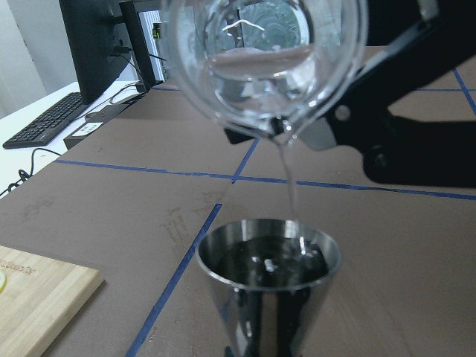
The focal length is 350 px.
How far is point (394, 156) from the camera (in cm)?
15.2
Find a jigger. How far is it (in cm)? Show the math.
Position in the image: (268, 315)
Opposite edges: (210, 287), (328, 287)
Span in pixels = 328 - 210 = 118 px
True span ~ 3.5 cm
Depth = focal length * true span / span in pixels = 350 * 3.5 / 118 = 10.4 cm
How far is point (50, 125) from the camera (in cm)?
111.9
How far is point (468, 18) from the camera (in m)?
0.107
